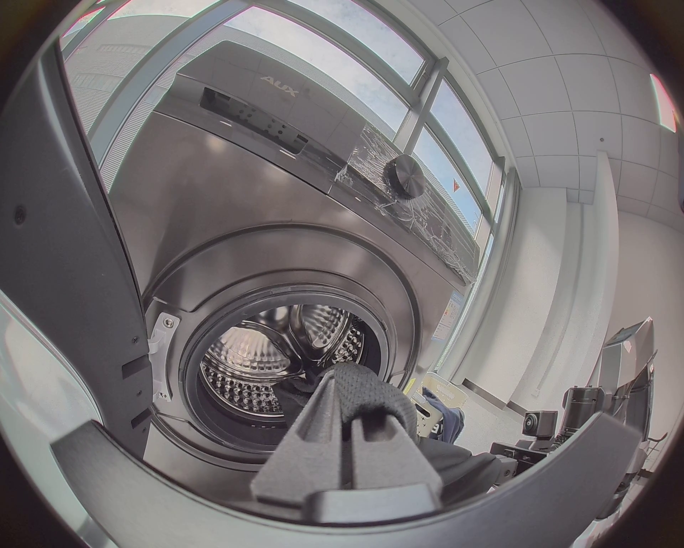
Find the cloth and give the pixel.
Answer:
(371, 396)

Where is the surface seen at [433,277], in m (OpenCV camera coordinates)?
(0.154, 0.006, 0.292)

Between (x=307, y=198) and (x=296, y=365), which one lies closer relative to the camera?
(x=307, y=198)

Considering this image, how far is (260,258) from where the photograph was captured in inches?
7.15

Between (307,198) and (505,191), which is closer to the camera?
(307,198)

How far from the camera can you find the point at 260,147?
14.6cm

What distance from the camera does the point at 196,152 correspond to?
0.12 meters

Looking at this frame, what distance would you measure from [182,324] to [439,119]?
6.563ft

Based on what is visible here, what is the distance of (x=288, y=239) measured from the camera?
0.19 m

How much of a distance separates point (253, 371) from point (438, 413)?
0.64m

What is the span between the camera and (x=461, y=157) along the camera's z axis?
4.528 ft

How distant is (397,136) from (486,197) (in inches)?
63.18

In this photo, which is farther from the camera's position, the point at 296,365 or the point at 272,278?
the point at 296,365

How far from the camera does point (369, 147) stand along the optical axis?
0.19 m

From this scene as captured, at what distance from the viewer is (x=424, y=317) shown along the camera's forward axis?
31.0cm

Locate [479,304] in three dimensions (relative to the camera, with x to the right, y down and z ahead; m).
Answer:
(1.540, 0.339, 1.764)

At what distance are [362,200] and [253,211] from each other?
118 mm

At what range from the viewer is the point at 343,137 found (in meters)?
0.17
